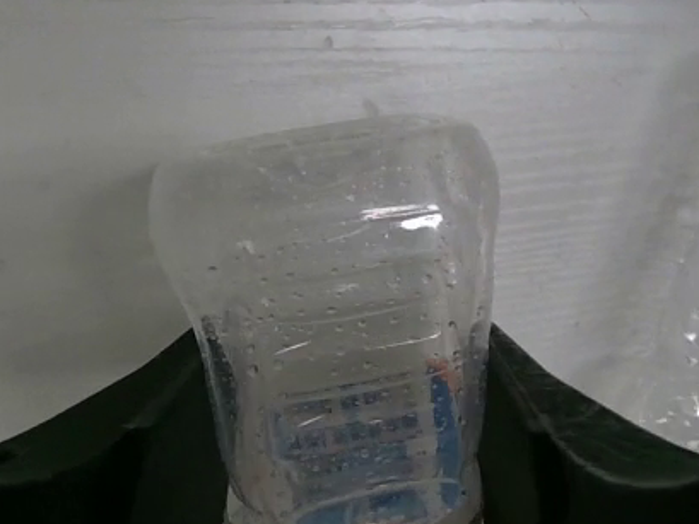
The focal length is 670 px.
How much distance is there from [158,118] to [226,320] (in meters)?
0.057

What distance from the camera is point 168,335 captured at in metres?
0.170

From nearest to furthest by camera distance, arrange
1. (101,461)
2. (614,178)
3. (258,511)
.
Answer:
(101,461)
(258,511)
(614,178)

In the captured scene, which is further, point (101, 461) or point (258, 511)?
point (258, 511)

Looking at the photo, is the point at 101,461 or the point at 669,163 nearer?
the point at 101,461

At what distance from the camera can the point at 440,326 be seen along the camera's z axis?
0.134 meters

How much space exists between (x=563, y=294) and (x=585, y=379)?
27 millimetres

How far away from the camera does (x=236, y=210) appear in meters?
0.141

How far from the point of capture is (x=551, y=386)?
100mm

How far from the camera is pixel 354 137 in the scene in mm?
156

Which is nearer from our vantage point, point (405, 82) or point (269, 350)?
point (269, 350)

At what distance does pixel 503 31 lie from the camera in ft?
0.541

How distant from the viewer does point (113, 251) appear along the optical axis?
0.537ft

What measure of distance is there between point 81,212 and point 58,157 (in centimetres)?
1.3

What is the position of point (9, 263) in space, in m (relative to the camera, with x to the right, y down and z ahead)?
(-0.080, 0.000, 0.161)

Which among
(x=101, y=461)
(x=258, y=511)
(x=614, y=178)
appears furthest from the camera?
(x=614, y=178)

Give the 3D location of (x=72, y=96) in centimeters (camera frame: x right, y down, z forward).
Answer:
(-6.3, -3.8, 15.5)

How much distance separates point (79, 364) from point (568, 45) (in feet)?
0.482

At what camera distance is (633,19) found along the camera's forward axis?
0.169 m

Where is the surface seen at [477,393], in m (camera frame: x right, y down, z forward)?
(0.025, 0.026, 0.130)

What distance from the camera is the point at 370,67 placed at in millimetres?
163

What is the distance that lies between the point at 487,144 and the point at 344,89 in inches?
1.55

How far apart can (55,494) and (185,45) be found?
0.116m
